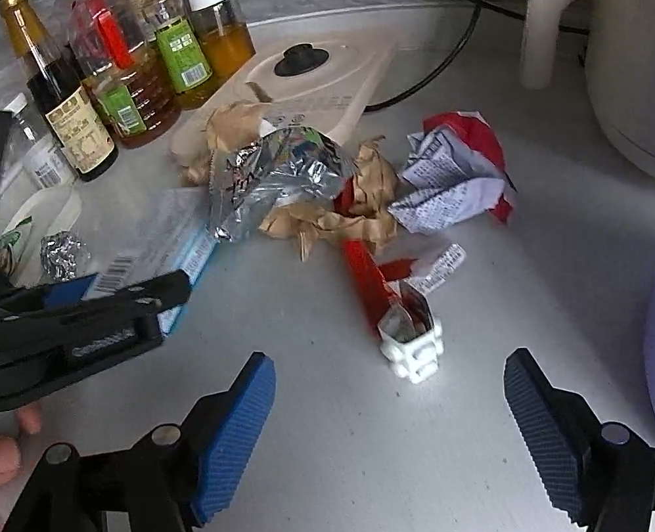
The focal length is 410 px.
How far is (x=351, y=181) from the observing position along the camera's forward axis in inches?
8.87

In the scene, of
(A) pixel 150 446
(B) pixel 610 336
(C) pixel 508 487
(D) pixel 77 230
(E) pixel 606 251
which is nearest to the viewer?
(A) pixel 150 446

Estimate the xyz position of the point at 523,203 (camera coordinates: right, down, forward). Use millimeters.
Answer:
(121, -38, 227)

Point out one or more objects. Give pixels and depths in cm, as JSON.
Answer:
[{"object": "box", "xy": [158, 232], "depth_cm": 23.9}, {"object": "red carton", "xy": [368, 272], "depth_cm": 19.0}]

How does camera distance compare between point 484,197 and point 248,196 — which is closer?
point 484,197

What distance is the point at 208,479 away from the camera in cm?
6.9

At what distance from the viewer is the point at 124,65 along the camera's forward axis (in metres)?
0.347

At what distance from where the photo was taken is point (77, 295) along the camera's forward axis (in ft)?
0.691

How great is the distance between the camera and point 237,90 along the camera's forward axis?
0.369 meters

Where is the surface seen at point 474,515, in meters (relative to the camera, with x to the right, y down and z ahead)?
(0.057, 0.105, 0.137)

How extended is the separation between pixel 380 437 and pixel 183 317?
143 mm

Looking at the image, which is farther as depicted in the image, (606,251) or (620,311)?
(606,251)

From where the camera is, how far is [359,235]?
0.212 metres

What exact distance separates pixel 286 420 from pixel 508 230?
16.2 cm

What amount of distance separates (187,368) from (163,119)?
31.1cm

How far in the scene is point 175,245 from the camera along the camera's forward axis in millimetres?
227

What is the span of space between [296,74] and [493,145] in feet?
0.762

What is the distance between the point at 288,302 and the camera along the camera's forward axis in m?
0.230
